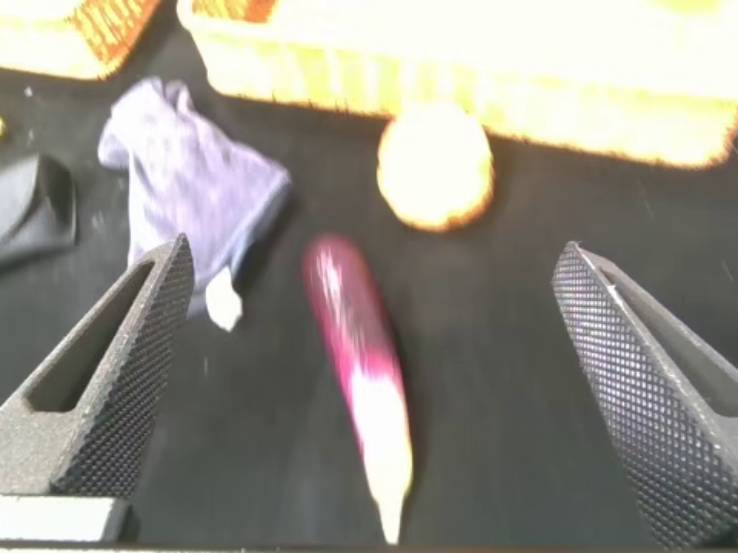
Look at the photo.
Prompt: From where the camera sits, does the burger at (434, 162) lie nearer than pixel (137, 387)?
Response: no

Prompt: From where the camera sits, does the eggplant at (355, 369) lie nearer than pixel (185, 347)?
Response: yes

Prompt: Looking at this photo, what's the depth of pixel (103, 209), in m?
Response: Roughly 0.381 metres.

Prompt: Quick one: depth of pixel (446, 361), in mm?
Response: Estimated at 309 millimetres.

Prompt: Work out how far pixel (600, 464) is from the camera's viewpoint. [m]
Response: 0.277 metres or so.

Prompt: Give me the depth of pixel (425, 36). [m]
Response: It's roughly 0.421 metres from the lens.

